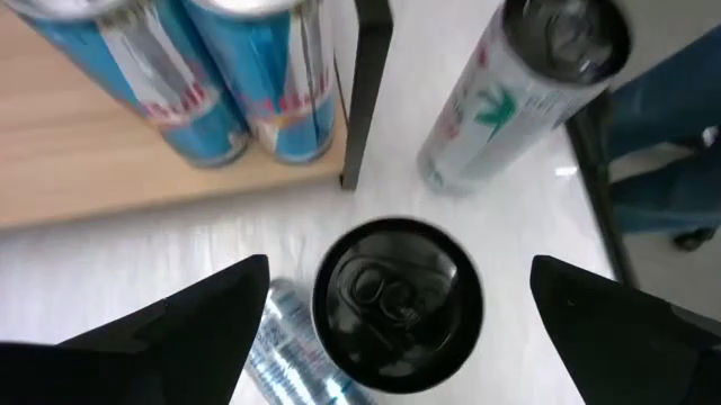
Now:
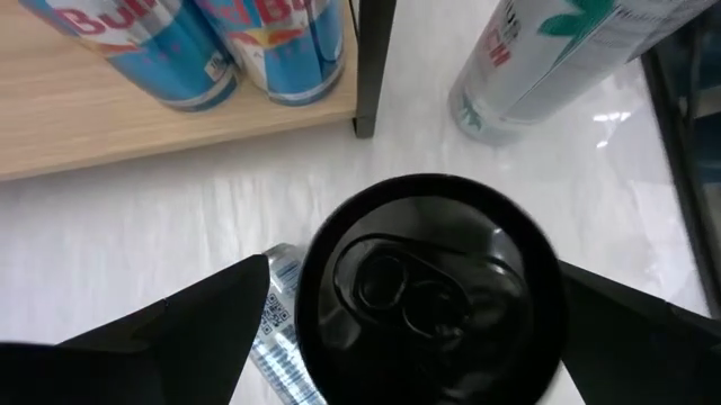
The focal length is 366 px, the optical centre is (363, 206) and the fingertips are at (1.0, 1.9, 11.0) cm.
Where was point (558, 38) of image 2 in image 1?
[488, 125]
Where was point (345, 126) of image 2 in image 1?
[333, 182]
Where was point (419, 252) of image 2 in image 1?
[391, 266]
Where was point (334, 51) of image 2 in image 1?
[327, 126]
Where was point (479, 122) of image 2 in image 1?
[441, 179]
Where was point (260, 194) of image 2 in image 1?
[260, 237]
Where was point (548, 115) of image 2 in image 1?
[491, 175]
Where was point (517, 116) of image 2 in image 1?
[469, 175]
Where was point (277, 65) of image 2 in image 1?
[286, 137]
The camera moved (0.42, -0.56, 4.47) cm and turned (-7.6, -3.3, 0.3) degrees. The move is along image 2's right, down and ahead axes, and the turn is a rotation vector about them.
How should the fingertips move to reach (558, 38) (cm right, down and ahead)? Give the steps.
Match in image 1: (488, 125)
Lens distortion: small
Corrected for the turn = (488, 125) rotated by (7.6, 3.3, -0.3) degrees = (517, 69)
Disparity in x = 517 - 558 = -41 px
Pixels from centre = 517 - 363 = 154 px
Depth = (focal length * move right - pixels from centre * move ahead) / disparity = (366 * 0.42 - 154 * 4.47) / (-41) = (153.72 - 688.38) / (-41) = -534.66 / (-41) = 13.0 cm
Right of the camera = (x - centre x) * depth / focal length = (558 - 363) * 13.0 / 366 = 6.9 cm
Down from the camera = (y - centre y) * depth / focal length = (38 - 206) * 13.0 / 366 = -6.0 cm
Offset = (right, down, depth) - fingertips = (6.9, -6.0, 13.0) - (1.0, 1.9, 11.0) = (5.9, -7.9, 2.0) cm
Is that point where the fingertips would close? no
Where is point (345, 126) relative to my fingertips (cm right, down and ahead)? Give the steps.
Match in image 1: (333, 182)
Lens distortion: small
Corrected for the turn = (333, 182) rotated by (7.6, 3.3, -0.3) degrees = (354, 133)
Disparity in x = 354 - 345 = 9 px, too small to triangulate
Depth by eye: about 23.5 cm
Right of the camera = (x - centre x) * depth / focal length = (345 - 363) * 23.5 / 366 = -1.2 cm
Down from the camera = (y - centre y) * depth / focal length = (126 - 206) * 23.5 / 366 = -5.1 cm
Offset = (right, down, depth) - fingertips = (-1.2, -5.1, 23.5) - (1.0, 1.9, 11.0) = (-2.2, -7.0, 12.5) cm
Is that point where the fingertips would close? no
